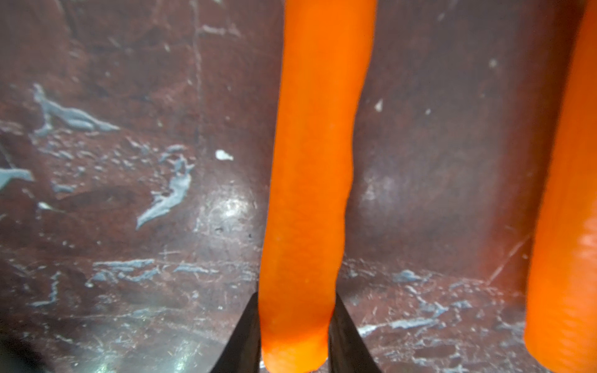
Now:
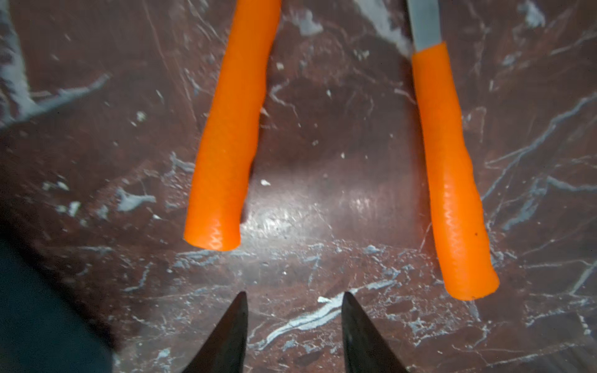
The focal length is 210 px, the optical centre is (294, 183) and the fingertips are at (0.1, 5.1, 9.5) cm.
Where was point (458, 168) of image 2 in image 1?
out of view
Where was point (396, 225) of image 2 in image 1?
[458, 243]
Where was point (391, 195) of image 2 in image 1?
[462, 192]
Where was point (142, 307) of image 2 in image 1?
[64, 326]
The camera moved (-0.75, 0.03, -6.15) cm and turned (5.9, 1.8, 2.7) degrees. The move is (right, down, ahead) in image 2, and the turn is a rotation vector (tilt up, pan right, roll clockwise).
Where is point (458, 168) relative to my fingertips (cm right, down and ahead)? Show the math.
Same point in image 1: out of view, so can't triangulate
Depth by eye ≈ 11.0 cm
Right of the camera = (x − centre x) × depth / focal length = (458 − 294) × 11.0 / 210 = 8.6 cm
Down from the camera = (y − centre y) × depth / focal length = (168 − 183) × 11.0 / 210 = -0.8 cm
From the fingertips = (right, down, depth) − fingertips = (8.6, -0.8, 11.0) − (0.1, 5.1, 9.5) = (8.5, -5.9, 1.5) cm
Is that point where the fingertips would close? no
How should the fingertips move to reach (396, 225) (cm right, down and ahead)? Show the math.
Same point in image 1: (458, 243)
Lens distortion: small
Without the rotation = (458, 243) rotated by (-5.9, -1.8, -2.7) degrees = (456, 258)
Shift in x = 456 − 396 = 60 px
Pixels from centre = 456 − 294 = 162 px
Depth = (focal length × move right − pixels from centre × move ahead) / shift = (210 × (-0.75) − 162 × (-6.15)) / 60 = (-157.5 − (-996.3)) / 60 = 838.8 / 60 = 14.0 cm
Right of the camera ≈ 6.9 cm
Down from the camera ≈ 2.6 cm
From the fingertips = (right, down, depth) − fingertips = (6.9, 2.6, 14.0) − (0.1, 5.1, 9.5) = (6.8, -2.5, 4.5) cm
Is that point where the fingertips would close? no
